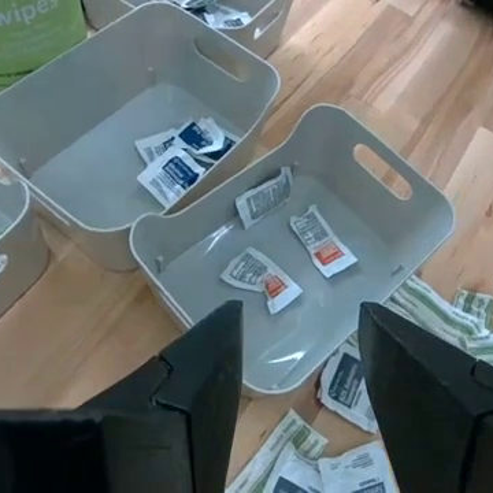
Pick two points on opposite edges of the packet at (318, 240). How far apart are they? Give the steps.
Actual size: about 5.6 cm
Edges: (300, 217), (342, 270)
Size in pixels = sqrt((342 - 300)^2 + (270 - 217)^2) = 68 px
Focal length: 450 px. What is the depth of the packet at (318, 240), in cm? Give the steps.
Distance from the camera = focal length * actual size / size in pixels = 450 * 5.6 / 68 = 37.1 cm
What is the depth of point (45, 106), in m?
0.335
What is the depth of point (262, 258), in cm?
35.2
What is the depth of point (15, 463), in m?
0.035
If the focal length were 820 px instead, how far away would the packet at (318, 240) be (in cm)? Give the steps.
Distance from the camera = focal length * actual size / size in pixels = 820 * 5.6 / 68 = 67.5 cm
